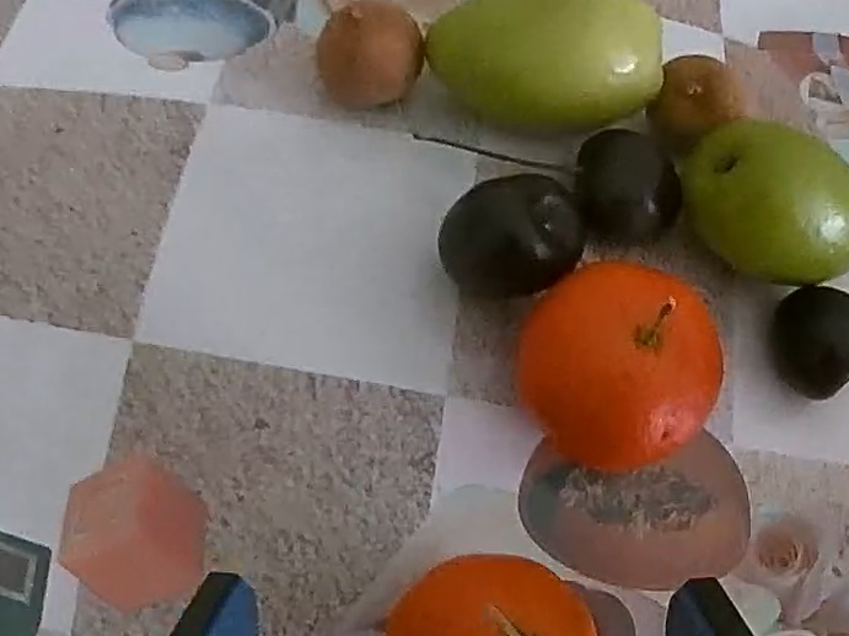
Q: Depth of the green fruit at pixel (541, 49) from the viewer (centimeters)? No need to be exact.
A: 15 centimeters
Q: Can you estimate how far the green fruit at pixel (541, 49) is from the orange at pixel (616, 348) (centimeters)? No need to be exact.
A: 7 centimeters
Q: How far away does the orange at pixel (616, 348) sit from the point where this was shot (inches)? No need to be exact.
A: 5 inches
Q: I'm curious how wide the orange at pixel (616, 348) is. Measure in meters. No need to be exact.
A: 0.04 meters
